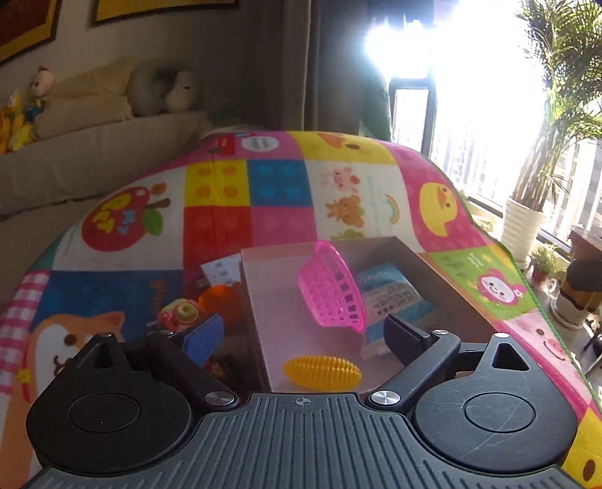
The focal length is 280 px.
### the depth at the spot at (145,120)?
Close to 87.2 cm.

### How far back from the lens is the colourful play mat near (281,196)?
It's 43.5 cm away.

### What's the camera depth reading for the spot at (292,124)?
75.0 cm.

